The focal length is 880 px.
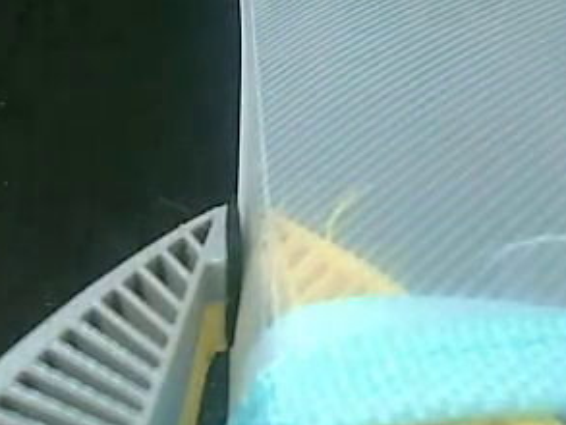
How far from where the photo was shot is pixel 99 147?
237 millimetres

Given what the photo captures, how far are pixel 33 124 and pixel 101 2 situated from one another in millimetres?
38

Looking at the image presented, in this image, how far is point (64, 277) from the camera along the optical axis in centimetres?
23.5

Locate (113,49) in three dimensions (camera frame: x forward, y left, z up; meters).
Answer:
(0.239, 0.046, 0.044)

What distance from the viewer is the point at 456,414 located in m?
0.096

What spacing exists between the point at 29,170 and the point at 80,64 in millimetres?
31

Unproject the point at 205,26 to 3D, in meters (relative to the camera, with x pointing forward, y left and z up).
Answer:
(0.238, 0.021, 0.051)

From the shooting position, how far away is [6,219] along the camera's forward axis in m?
0.236

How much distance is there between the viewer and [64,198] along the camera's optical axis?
236 mm

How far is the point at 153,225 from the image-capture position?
9.25 inches

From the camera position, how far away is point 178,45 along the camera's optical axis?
0.783ft

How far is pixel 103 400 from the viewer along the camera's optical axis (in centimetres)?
10.4

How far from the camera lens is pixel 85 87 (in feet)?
0.781

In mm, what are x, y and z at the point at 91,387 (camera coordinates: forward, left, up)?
(108, 22, -20)
